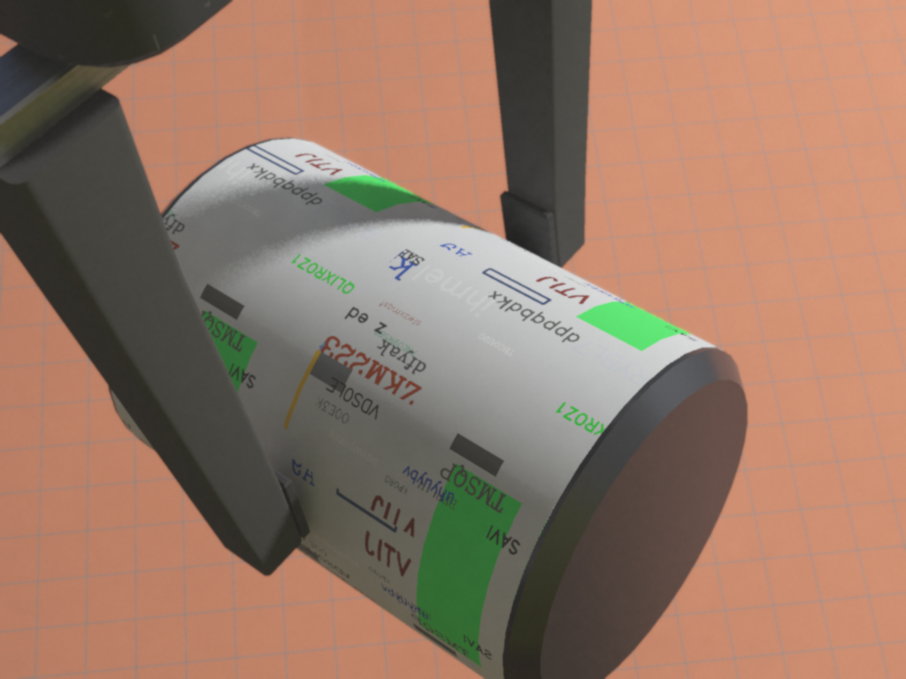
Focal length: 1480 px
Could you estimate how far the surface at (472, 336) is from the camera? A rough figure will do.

10 in

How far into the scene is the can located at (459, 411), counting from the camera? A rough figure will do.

10 in

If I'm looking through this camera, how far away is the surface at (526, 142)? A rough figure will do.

11 in

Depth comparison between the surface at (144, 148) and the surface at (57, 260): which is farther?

the surface at (144, 148)

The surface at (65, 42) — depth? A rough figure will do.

7 in

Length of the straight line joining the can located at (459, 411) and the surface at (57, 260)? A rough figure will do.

3 in

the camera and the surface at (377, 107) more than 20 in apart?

yes

